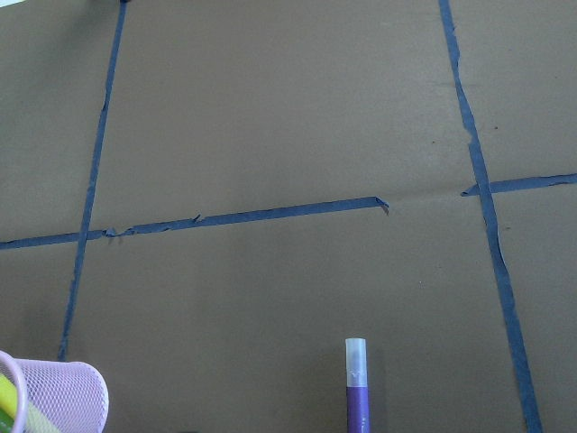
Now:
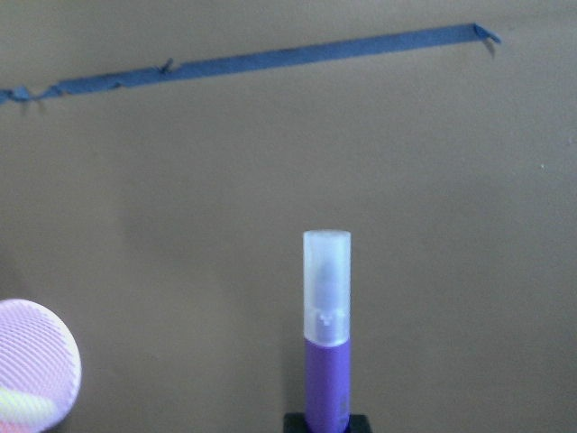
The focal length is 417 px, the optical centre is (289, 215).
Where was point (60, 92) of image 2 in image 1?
[133, 232]
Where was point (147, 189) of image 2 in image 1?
[174, 292]
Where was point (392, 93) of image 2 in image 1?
[327, 236]
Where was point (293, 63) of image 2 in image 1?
[269, 218]
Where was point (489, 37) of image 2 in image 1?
[384, 204]
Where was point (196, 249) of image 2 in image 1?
[199, 332]
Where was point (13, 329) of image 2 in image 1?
[76, 376]
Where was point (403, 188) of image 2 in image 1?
[332, 294]
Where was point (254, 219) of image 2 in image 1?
[237, 313]
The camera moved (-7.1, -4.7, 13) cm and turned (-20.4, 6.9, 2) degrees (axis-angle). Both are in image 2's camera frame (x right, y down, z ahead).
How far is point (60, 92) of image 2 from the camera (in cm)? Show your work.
In image 1: (133, 232)
Lens distortion: small
Corrected for the turn = (133, 232) rotated by (20.4, -6.9, -2) degrees = (61, 83)
Shift in y = 83 − 92 = -9 px, too small to triangulate
Depth by eye ≈ 26.0 cm
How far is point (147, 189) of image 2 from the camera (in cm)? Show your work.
In image 1: (174, 292)
Lens distortion: small
Corrected for the turn = (174, 292) rotated by (20.4, -6.9, -2) degrees = (118, 147)
Shift in y = 147 − 189 = -42 px
Pixels from centre = 147 − 215 = -68 px
Depth = (focal length × move down − pixels from centre × move ahead) ÷ shift = (417 × (-4.7) − (-68) × 13) ÷ (-42) = (-1959.9 − (-884)) ÷ (-42) = -1075.9 ÷ (-42) = 25.6 cm
